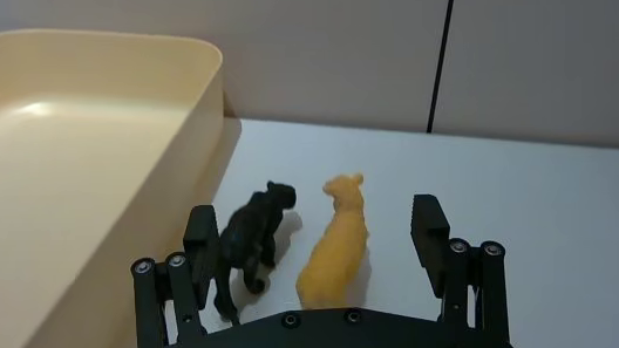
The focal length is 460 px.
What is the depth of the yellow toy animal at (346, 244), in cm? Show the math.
Physical size ~ 2.7 cm
Endpoints: (321, 238), (365, 250)
Size in the image = sqrt((365 - 321)**2 + (250 - 238)**2) = 46 px
Depth = focal length * physical size / size in the image = 460 * 2.7 / 46 = 27.0 cm
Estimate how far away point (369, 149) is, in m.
0.430
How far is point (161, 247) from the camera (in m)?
0.306
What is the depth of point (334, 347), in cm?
10.8
